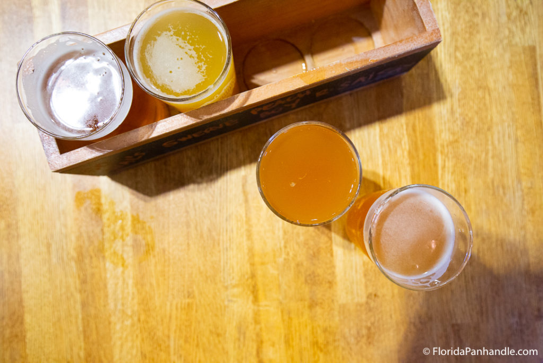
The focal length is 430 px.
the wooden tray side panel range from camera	0.274m
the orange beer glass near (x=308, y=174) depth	0.263m
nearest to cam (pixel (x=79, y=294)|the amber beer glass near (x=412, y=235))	The amber beer glass near (x=412, y=235)
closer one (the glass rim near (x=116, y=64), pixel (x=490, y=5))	The glass rim near (x=116, y=64)
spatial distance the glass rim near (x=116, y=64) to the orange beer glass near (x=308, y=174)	0.128m
